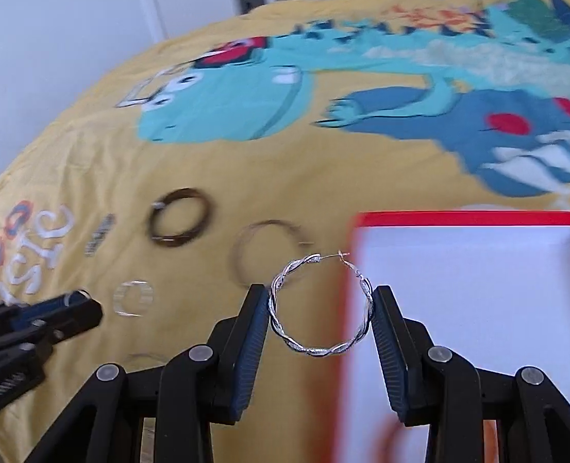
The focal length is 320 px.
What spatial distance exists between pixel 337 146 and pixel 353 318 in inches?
8.19

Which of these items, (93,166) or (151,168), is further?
(93,166)

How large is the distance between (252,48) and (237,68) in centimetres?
10.2

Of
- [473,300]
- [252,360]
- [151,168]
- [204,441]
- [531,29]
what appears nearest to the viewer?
[204,441]

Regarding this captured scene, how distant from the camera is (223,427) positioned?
7.25 inches

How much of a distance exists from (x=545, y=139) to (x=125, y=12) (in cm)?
242.0

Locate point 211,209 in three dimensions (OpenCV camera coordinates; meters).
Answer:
(-0.075, -0.022, 0.320)

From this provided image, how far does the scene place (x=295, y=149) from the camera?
352mm

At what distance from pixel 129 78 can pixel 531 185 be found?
943mm

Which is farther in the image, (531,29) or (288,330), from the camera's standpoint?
(531,29)

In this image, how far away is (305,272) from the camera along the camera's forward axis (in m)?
0.254

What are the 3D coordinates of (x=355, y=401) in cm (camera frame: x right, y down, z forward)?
(4.2, 11.0, 17.9)

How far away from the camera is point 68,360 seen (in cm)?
23.6

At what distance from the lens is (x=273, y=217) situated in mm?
300

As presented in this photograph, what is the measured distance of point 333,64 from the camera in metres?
0.489

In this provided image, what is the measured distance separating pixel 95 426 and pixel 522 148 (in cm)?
40.1

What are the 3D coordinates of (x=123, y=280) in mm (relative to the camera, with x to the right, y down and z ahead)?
(-162, 51, 288)

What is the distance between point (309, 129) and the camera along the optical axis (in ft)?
1.225

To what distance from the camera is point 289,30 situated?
669mm

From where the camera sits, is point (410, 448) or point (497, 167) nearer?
point (410, 448)

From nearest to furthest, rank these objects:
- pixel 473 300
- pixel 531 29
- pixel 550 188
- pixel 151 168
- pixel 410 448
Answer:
pixel 410 448 < pixel 473 300 < pixel 550 188 < pixel 151 168 < pixel 531 29

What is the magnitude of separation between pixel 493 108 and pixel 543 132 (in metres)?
0.078

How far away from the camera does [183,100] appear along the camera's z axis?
1.706ft
